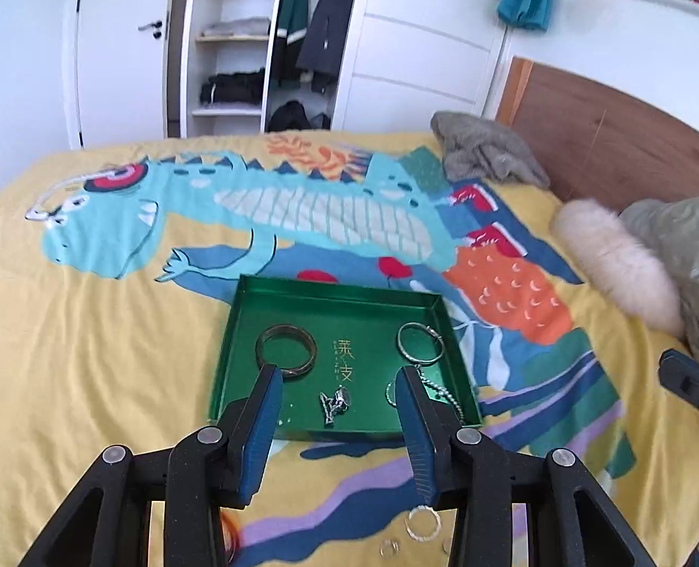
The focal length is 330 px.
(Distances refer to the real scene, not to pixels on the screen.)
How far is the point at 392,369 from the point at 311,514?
21.2 cm

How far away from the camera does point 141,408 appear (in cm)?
29.7

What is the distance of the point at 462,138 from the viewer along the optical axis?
0.798 m

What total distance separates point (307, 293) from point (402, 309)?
0.480 feet

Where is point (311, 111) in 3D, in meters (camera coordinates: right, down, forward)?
(-0.199, -0.931, 1.601)

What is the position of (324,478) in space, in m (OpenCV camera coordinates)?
(-0.024, 0.196, 0.289)

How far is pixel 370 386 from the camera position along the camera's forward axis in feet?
1.271

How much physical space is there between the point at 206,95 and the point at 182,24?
1.755ft

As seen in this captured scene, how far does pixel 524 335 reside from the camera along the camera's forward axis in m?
0.463

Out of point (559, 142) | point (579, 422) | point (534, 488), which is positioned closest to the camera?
point (534, 488)

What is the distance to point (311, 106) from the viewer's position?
62.39 inches

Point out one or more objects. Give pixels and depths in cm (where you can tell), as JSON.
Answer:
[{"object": "silver bangle", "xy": [420, 344]}, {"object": "brown bangle", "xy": [285, 351]}, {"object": "small watch", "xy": [336, 399], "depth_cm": 35.6}, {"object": "open wardrobe", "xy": [251, 31], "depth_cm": 113.4}, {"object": "fluffy white cushion", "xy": [620, 265], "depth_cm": 43.0}, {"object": "beaded necklace", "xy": [443, 392]}]

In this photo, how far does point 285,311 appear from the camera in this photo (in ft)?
1.480

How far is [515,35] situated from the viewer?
108.4 cm

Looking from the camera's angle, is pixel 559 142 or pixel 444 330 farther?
pixel 559 142

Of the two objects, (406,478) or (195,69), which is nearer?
(406,478)

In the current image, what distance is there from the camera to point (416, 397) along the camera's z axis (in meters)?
0.099

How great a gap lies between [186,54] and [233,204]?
1056 millimetres
